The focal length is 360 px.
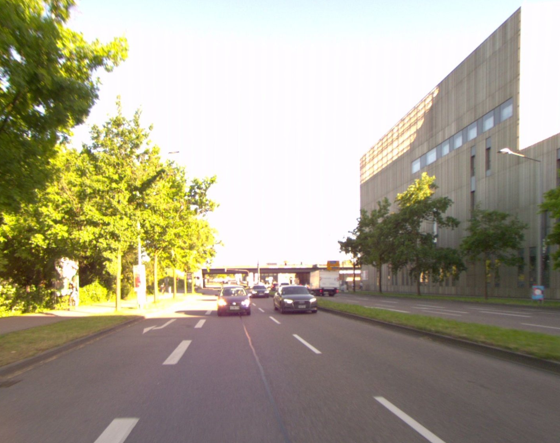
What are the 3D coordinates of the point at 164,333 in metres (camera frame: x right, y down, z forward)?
(-4.07, 3.85, 11.57)

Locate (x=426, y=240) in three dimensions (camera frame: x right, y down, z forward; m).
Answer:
(16.55, 2.59, 44.79)

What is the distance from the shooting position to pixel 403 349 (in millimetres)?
8537

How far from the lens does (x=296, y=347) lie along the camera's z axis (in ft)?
29.1

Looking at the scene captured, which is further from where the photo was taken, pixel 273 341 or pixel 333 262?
pixel 333 262

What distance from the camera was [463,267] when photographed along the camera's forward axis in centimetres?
3918

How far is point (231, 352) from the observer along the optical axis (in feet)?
27.0

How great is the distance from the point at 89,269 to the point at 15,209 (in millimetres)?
33010

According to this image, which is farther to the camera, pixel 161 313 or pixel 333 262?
pixel 333 262

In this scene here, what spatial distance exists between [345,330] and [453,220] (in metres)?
31.6

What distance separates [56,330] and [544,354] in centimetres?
1351

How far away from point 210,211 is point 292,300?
39.8 ft

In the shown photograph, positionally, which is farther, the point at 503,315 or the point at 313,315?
the point at 503,315

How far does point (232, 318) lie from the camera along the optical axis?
639 inches

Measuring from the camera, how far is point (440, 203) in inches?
1509

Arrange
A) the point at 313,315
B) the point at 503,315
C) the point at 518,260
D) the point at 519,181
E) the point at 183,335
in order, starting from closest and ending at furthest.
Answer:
1. the point at 183,335
2. the point at 313,315
3. the point at 503,315
4. the point at 518,260
5. the point at 519,181

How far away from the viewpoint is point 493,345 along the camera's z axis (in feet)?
25.4

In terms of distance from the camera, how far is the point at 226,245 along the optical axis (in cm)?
4804

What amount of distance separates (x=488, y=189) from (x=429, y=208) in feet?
28.3

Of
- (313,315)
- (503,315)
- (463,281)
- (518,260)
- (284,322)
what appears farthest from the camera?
(463,281)

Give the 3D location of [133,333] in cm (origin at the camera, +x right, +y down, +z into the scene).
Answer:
(-521, 392, 1163)

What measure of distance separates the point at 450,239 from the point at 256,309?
34056 mm

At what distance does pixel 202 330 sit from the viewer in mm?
12321
